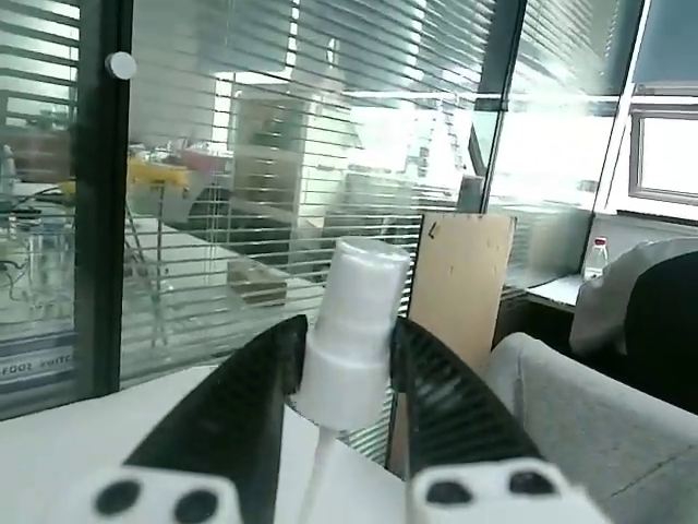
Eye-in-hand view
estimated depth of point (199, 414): 0.092 m
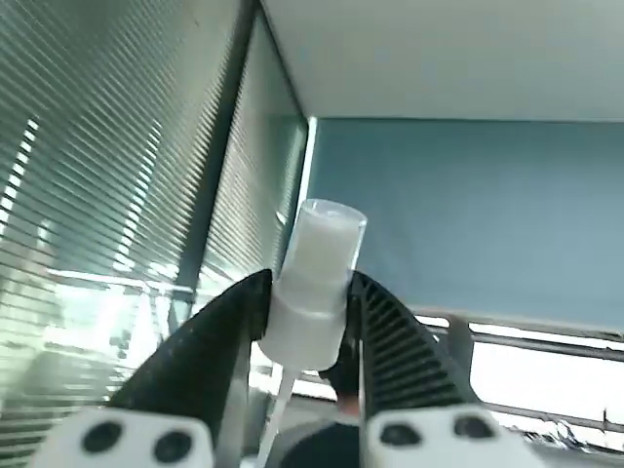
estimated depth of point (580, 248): 1.117 m
